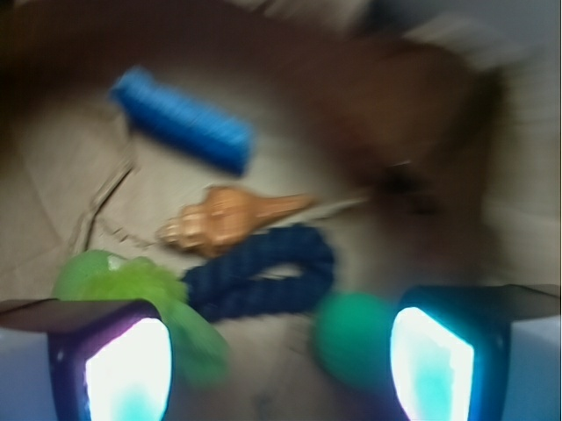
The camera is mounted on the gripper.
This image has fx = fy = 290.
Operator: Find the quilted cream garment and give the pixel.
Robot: not in frame
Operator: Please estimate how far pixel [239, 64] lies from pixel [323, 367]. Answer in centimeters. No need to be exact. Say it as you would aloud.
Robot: eighteen centimetres
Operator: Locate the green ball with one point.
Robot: [351, 338]
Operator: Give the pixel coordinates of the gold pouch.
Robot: not in view
